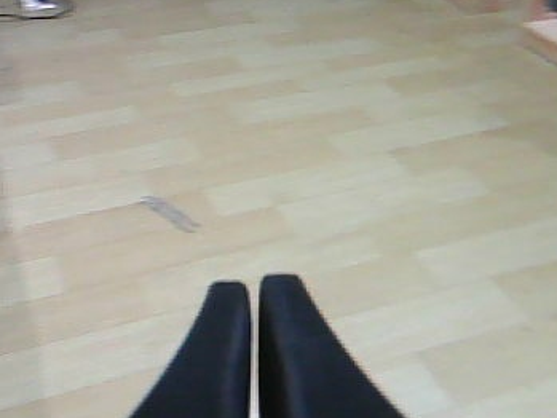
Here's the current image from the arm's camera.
Q1. Under 2 metres from the camera, the spot at 465,351? Yes or no?
A1. Yes.

Q2. Which of the spot at 495,308 or the spot at 237,67 is the shorter distance from the camera?
A2. The spot at 495,308.

Q3. From where this photo was taken, how far away is the spot at 329,299? Answer in metres.
A3. 1.37 metres.

